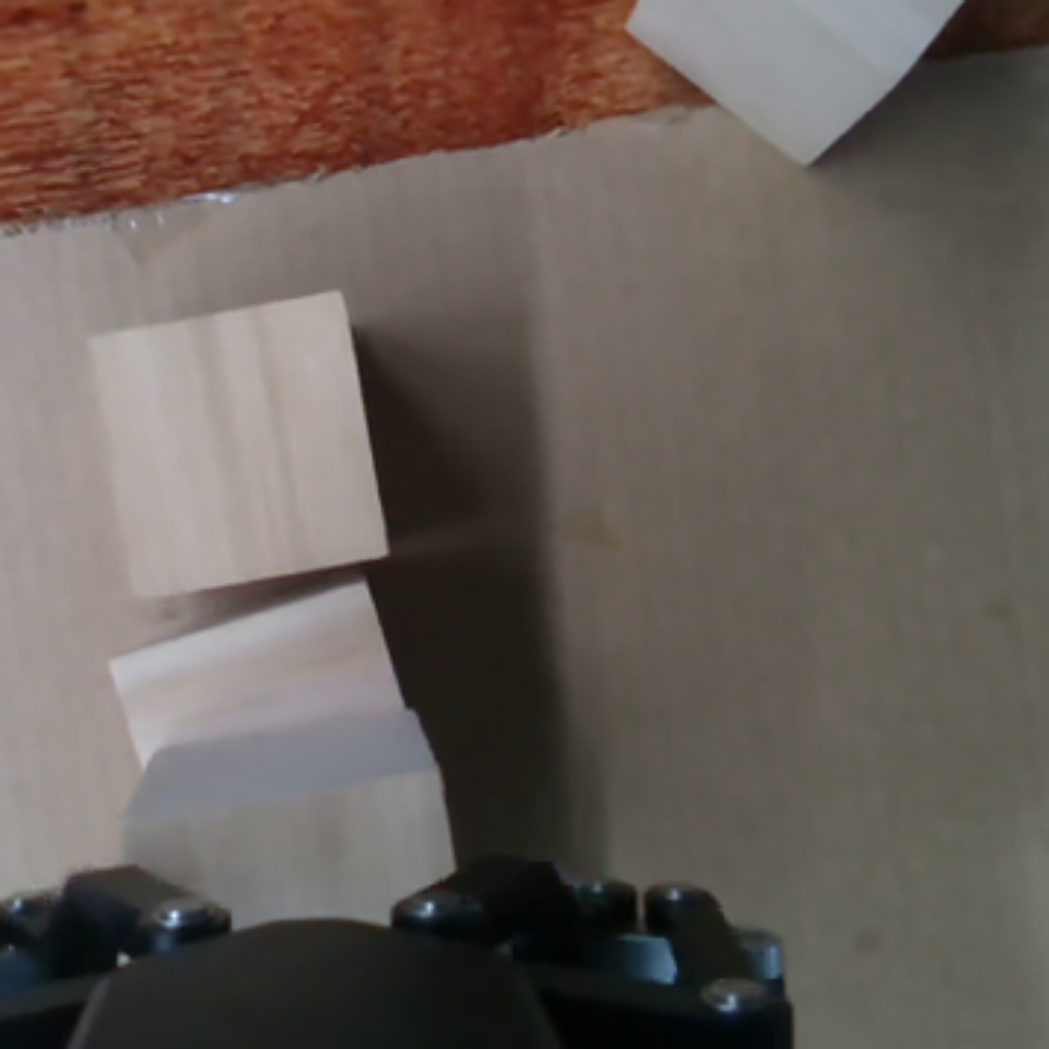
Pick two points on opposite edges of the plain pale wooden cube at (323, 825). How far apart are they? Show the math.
Actual size: about 5.7 cm
Endpoints: (126, 858), (444, 805)
Apparent size = sqrt((444 - 126)^2 + (858 - 805)^2) = 322 px
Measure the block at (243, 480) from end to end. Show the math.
Actual size: about 5.8 cm
Endpoints: (215, 316), (260, 575)
Apparent size = sqrt((260 - 215)^2 + (575 - 316)^2) = 263 px
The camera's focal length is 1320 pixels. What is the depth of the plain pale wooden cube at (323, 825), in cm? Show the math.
Depth = focal length * actual size / apparent size = 1320 * 5.7 / 322 = 23.4 cm
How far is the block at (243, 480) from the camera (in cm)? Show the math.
Depth = focal length * actual size / apparent size = 1320 * 5.8 / 263 = 29.1 cm
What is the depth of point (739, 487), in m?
0.35
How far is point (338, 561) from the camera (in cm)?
29.1
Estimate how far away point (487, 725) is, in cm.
35.4
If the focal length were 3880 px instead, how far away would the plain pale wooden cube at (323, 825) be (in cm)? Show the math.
Depth = focal length * actual size / apparent size = 3880 * 5.7 / 322 = 68.7 cm
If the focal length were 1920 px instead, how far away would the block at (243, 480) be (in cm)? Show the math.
Depth = focal length * actual size / apparent size = 1920 * 5.8 / 263 = 42.3 cm
